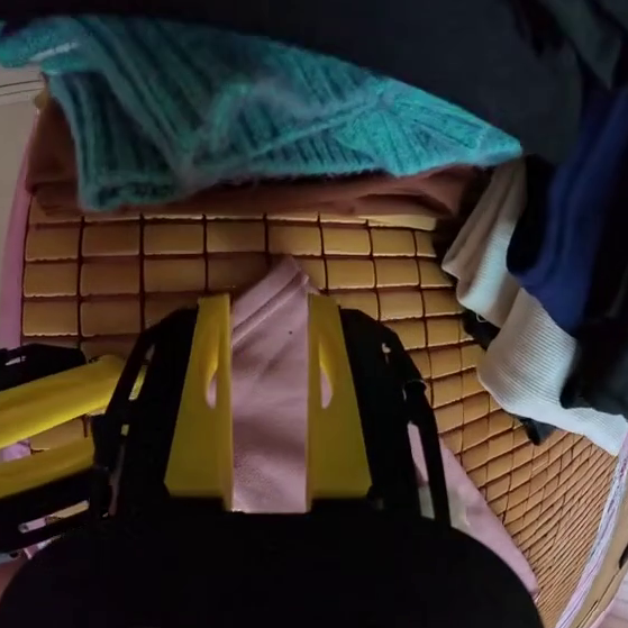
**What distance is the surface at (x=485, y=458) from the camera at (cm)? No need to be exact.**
Roughly 29 cm from the viewpoint.

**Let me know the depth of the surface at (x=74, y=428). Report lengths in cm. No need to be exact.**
Depth: 17 cm.

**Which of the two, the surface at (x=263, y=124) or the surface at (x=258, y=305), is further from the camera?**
Farther: the surface at (x=258, y=305)

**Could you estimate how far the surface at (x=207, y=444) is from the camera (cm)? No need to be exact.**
The camera is 7 cm from the surface at (x=207, y=444).

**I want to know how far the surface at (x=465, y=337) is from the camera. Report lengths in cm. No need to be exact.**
Around 29 cm.

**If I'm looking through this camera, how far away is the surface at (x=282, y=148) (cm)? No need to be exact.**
It's 13 cm away.

